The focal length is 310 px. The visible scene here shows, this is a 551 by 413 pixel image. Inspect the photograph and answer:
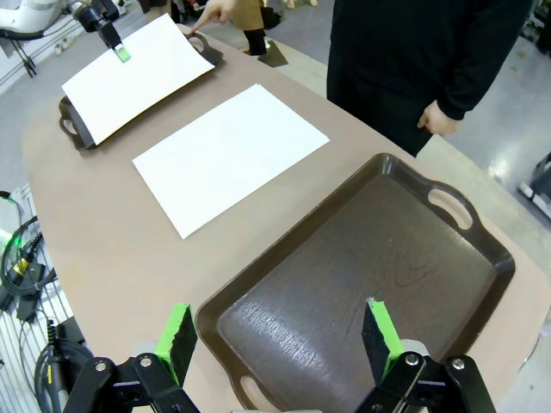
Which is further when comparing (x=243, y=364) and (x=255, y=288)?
(x=255, y=288)

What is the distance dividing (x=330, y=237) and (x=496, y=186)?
1.602 m

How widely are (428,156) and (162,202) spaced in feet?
5.135

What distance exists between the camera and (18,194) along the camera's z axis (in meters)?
0.721

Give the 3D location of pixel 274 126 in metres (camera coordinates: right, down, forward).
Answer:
(-0.005, -0.164, 0.551)

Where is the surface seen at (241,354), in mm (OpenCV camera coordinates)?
(-45, 174, 364)

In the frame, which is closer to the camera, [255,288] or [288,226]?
[255,288]

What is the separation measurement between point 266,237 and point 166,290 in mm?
165

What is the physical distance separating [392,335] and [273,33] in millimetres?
2734

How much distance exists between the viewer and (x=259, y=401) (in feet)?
1.074

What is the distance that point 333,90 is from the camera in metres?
0.848

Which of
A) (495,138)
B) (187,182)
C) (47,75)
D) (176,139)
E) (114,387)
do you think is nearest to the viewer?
(114,387)

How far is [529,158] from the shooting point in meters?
1.571

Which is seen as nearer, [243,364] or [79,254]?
[243,364]

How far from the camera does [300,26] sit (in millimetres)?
2371

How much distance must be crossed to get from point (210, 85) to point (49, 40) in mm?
4205

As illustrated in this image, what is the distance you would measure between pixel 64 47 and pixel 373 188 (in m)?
4.406

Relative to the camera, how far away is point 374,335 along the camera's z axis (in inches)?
4.62

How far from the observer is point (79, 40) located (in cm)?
298.6

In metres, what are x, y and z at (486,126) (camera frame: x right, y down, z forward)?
(1.426, -0.614, 1.713)

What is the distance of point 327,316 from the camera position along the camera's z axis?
0.379m

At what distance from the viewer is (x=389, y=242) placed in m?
0.419

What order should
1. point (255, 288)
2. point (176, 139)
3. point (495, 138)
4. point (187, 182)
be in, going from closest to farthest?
1. point (255, 288)
2. point (187, 182)
3. point (176, 139)
4. point (495, 138)
